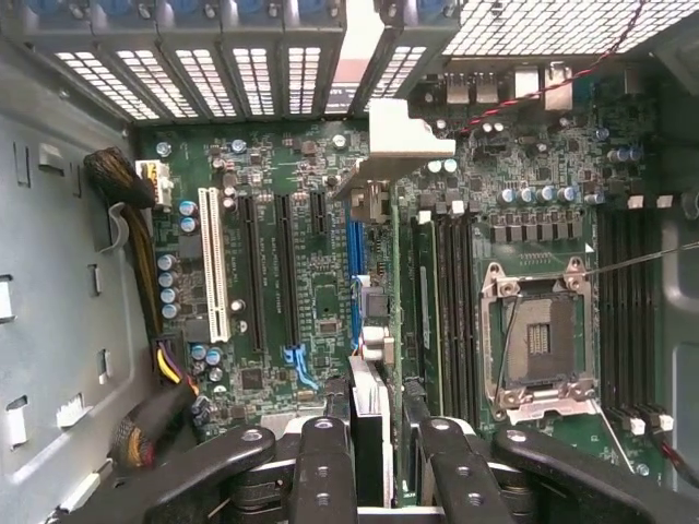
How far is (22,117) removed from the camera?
0.144 meters

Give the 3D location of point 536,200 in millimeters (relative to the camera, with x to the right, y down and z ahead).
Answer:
(119, -42, 270)

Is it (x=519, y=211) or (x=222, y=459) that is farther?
(x=519, y=211)

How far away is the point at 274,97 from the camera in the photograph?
210mm

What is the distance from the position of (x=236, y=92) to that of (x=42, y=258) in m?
0.106

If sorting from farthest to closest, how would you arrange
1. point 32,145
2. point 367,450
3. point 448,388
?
point 448,388, point 32,145, point 367,450

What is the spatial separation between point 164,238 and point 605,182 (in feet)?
0.908

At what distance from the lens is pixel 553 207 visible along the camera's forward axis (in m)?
0.272

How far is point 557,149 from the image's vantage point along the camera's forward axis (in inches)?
10.69

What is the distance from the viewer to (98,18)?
134 millimetres

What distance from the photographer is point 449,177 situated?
0.263 m

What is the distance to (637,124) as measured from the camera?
0.912 ft

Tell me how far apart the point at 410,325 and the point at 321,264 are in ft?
0.216

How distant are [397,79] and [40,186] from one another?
150 mm

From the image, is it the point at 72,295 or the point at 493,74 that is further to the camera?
the point at 493,74

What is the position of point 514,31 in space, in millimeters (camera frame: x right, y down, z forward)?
(78, -111, 200)

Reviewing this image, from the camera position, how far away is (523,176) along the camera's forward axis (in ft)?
0.883

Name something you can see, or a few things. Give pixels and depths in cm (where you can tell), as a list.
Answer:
- motherboard [295, 284]: 24.9 cm
- upright gpu [371, 359]
